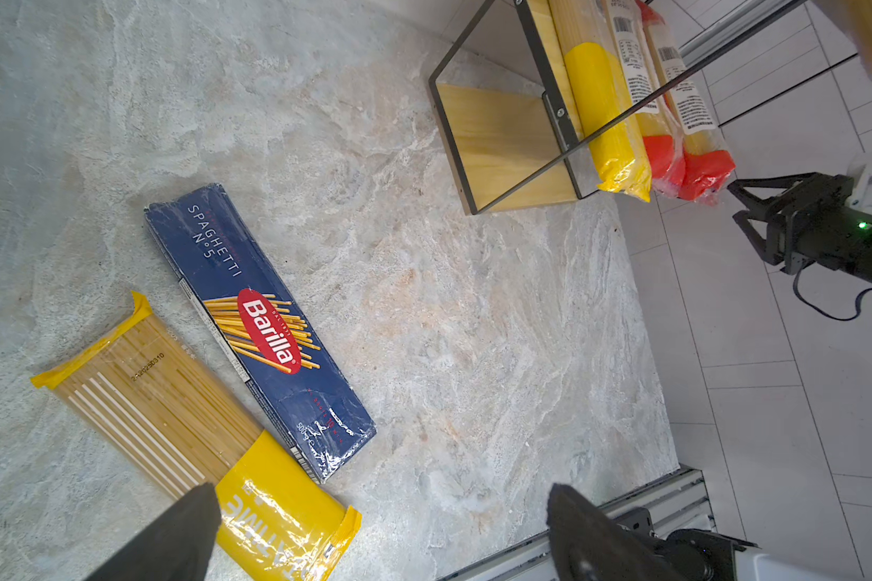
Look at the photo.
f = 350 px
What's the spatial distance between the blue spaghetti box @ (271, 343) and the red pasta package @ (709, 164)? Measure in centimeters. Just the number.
52.7
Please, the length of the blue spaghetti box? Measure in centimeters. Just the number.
26.5
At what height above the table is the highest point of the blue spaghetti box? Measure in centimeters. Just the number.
3.6
